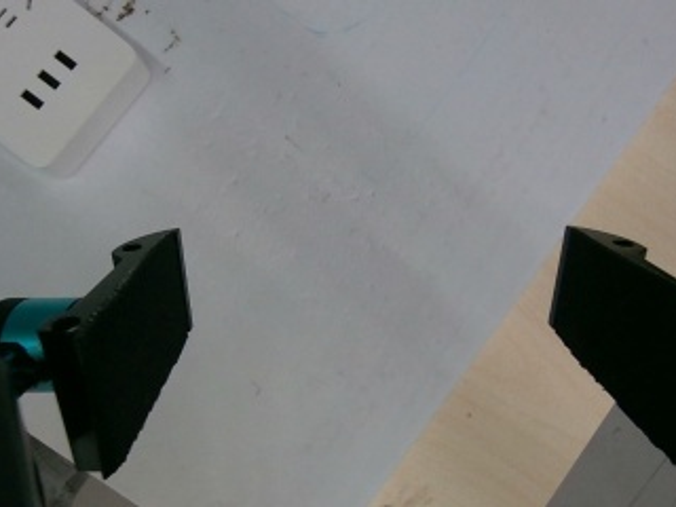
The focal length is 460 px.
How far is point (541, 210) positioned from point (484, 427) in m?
0.158

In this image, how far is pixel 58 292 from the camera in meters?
0.272

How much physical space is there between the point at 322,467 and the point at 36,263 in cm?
21.7

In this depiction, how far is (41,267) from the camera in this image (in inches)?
10.64

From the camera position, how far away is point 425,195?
12.01 inches

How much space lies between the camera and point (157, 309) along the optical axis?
85 millimetres

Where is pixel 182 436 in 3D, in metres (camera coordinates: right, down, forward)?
(-0.096, 0.113, 0.281)

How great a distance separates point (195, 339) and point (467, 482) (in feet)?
0.710

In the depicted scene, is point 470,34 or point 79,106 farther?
point 470,34

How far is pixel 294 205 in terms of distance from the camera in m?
0.293

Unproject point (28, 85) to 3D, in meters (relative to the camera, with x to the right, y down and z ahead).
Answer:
(-0.169, -0.092, 0.243)

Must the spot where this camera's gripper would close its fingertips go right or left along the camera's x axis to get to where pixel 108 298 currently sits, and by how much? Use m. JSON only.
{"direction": "left", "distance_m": 0.041}

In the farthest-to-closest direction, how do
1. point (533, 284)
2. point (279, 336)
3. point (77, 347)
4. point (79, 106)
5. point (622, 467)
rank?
1. point (622, 467)
2. point (533, 284)
3. point (279, 336)
4. point (79, 106)
5. point (77, 347)

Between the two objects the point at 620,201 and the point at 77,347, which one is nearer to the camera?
the point at 77,347

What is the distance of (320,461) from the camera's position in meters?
0.293

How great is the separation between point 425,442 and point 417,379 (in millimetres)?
55

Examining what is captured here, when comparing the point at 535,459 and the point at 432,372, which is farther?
the point at 535,459

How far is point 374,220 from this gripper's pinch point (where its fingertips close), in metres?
0.190

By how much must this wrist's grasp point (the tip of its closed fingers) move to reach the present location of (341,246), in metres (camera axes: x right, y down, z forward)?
(-0.004, -0.011, 0.184)

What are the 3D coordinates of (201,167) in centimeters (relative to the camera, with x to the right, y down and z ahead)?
(-8.5, -5.3, 28.5)

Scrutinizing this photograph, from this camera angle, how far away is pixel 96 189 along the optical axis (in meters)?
0.275

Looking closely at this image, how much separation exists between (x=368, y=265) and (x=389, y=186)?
53 millimetres

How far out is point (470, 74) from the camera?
0.310 m

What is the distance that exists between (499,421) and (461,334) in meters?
0.078

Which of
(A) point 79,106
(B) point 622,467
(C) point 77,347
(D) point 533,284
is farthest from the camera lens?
(B) point 622,467

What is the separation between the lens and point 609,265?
0.088 m

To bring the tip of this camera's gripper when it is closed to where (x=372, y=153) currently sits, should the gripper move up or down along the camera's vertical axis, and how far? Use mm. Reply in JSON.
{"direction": "up", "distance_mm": 72}
